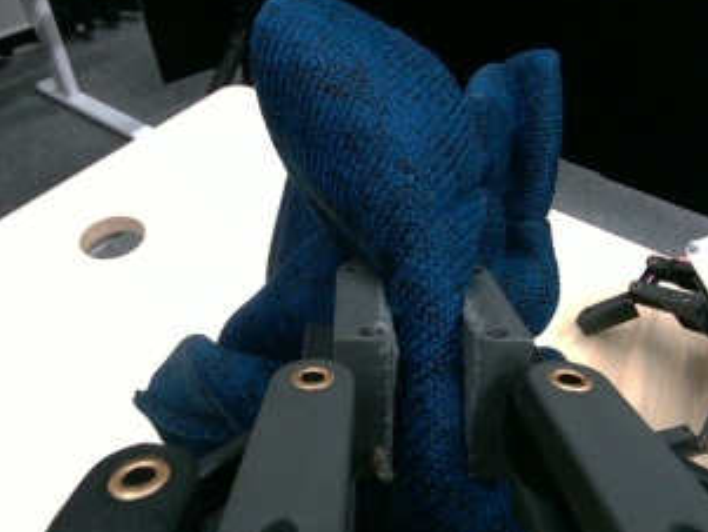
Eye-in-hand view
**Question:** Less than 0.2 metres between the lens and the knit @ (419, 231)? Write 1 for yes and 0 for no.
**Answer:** 1

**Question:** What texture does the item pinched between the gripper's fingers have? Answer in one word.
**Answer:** Knitted

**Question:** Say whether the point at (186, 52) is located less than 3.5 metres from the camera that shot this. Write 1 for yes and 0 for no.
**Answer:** 1

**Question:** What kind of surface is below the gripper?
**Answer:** A white tabletop

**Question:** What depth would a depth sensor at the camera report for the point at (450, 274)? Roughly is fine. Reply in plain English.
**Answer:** In camera coordinates, the point at (450, 274) has a depth of 0.09 metres.

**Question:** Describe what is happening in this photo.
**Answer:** A dark two-fingered gripper is holding a bunched-up piece of blue knit fabric above a white tabletop. The table has a round hole in it, and part of another black gripper is visible at the right edge. Grey carpet and a dark backdrop can be seen behind the table.

